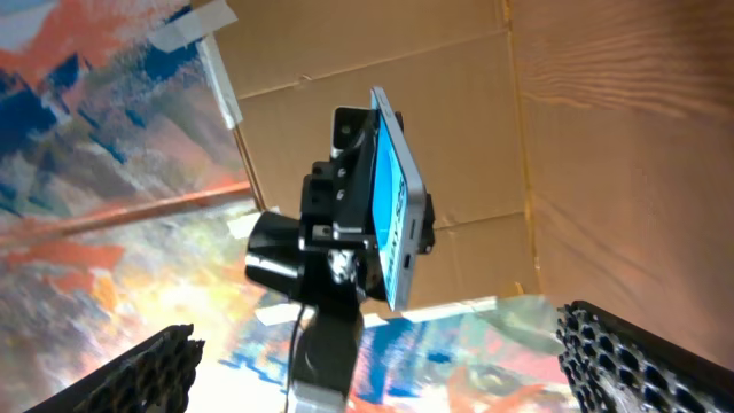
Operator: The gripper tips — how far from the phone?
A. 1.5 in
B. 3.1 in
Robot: B.
